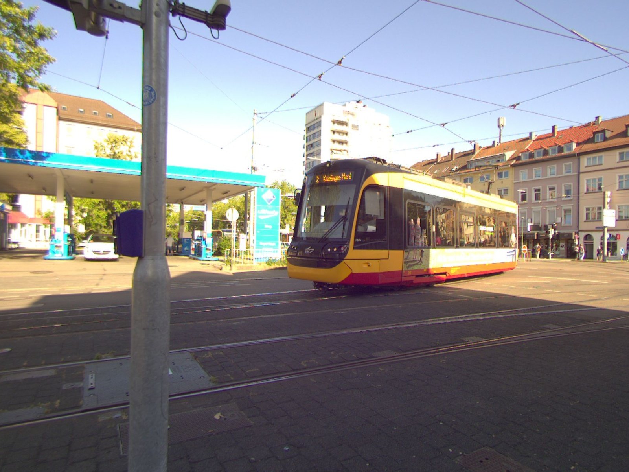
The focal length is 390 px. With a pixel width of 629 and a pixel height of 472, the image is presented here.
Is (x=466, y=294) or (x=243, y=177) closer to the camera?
(x=466, y=294)

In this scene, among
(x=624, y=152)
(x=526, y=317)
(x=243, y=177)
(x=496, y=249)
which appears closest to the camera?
(x=526, y=317)

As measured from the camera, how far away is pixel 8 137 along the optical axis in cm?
4555

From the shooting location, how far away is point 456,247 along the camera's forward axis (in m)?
12.9

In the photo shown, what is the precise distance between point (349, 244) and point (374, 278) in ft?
3.56

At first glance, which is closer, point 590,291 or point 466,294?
point 466,294

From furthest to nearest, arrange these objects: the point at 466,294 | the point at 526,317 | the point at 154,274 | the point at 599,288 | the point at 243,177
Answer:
the point at 243,177 → the point at 154,274 → the point at 599,288 → the point at 466,294 → the point at 526,317

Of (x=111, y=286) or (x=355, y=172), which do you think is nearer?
(x=355, y=172)

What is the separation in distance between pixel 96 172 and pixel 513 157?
61.9 meters

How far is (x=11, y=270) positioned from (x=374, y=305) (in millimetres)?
14467

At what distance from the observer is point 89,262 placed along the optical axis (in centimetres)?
1791

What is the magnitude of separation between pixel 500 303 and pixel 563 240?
189 ft

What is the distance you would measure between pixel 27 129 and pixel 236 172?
40.4 metres

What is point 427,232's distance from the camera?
37.3 ft

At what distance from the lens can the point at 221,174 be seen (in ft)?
75.5

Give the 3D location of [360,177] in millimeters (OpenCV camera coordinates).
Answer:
(1180, -1442, 9934)

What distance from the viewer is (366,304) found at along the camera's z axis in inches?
324

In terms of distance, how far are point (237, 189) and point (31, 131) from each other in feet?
122

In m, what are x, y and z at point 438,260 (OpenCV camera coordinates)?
(3.84, 0.72, 11.92)

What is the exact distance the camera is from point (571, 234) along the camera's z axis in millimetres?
51832

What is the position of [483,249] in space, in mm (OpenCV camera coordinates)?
(6665, 534, 15107)

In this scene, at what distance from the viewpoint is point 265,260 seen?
61.9 feet

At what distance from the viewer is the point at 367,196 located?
941cm
